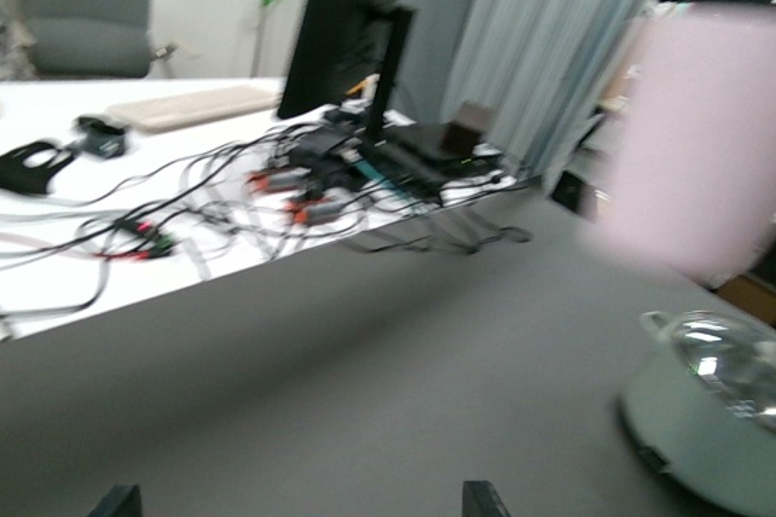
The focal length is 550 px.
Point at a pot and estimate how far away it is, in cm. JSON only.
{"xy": [706, 406], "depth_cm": 61.6}
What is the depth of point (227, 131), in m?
1.149
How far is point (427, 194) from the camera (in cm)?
110.1
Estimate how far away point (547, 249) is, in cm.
109.0
